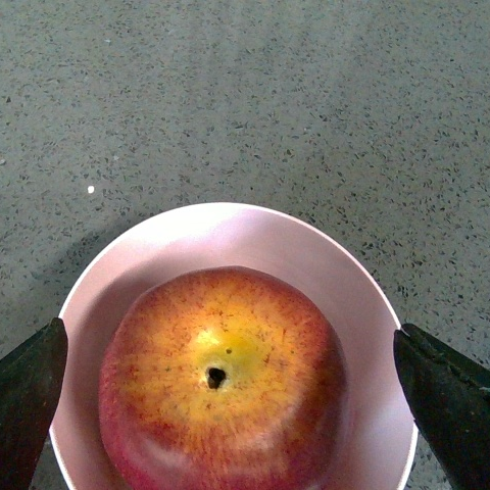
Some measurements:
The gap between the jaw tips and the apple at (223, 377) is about 0.010 meters.
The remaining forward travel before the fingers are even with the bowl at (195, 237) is 0.064 meters.
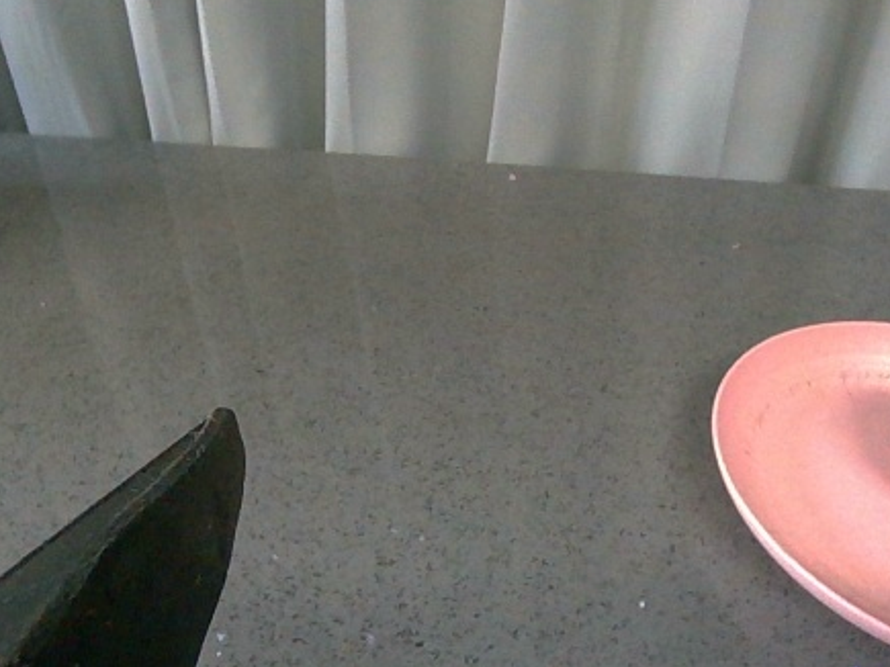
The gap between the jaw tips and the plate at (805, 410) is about 0.395 meters.
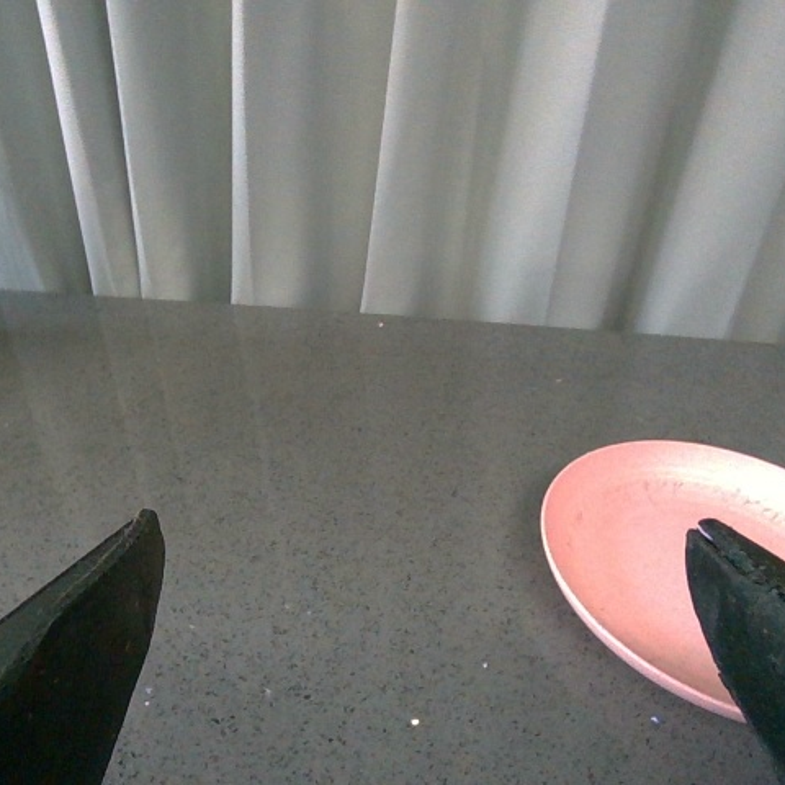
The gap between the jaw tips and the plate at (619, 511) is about 0.396 meters.
